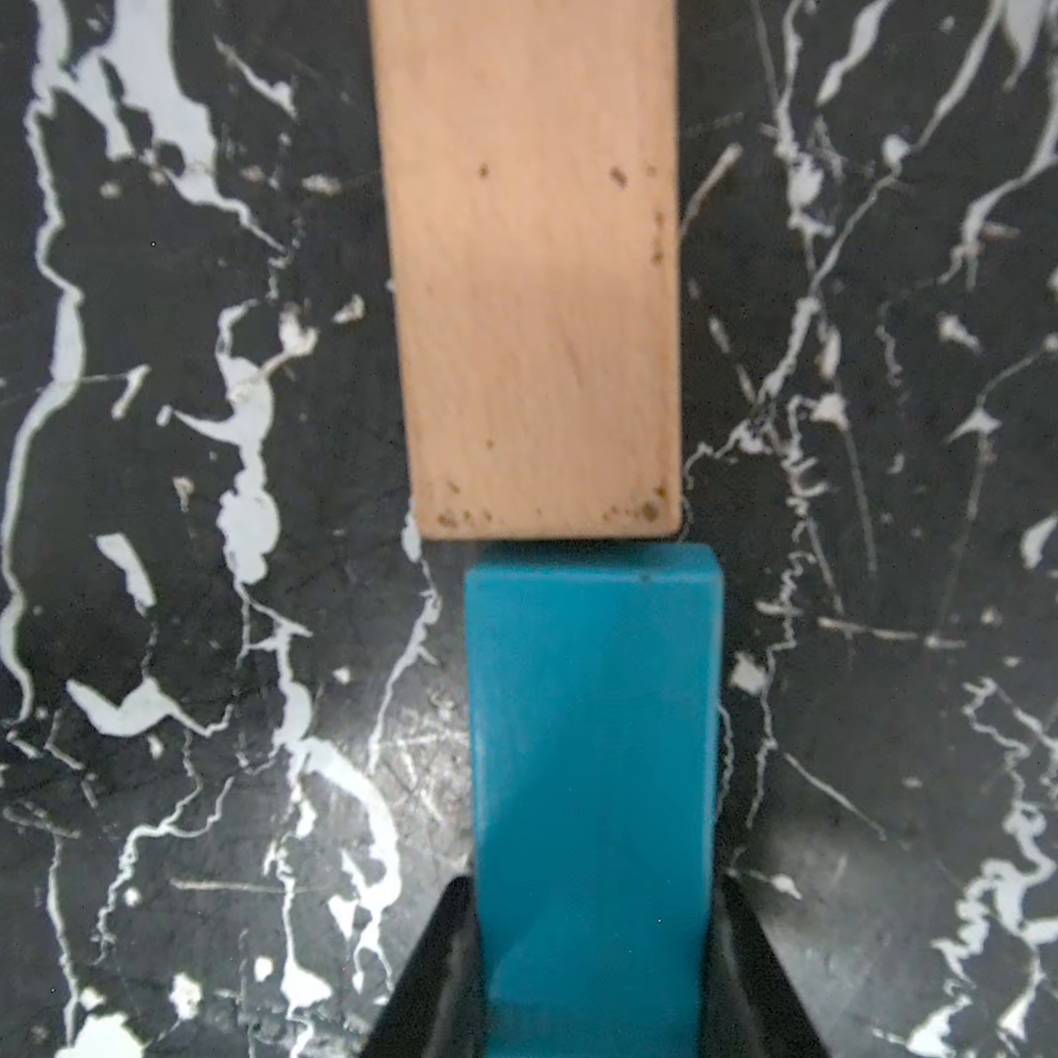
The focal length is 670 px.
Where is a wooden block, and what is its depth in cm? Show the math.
Pixel: (519, 13)
Opposite edges: (390, 229), (675, 226)
Size in pixels = sqrt((675 - 390)**2 + (229 - 226)**2) = 285 px
Real size ~ 2.9 cm
Distance from the camera = focal length * real size / size in pixels = 670 * 2.9 / 285 = 6.8 cm
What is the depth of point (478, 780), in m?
0.075
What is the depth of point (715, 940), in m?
0.079
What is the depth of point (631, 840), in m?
0.076
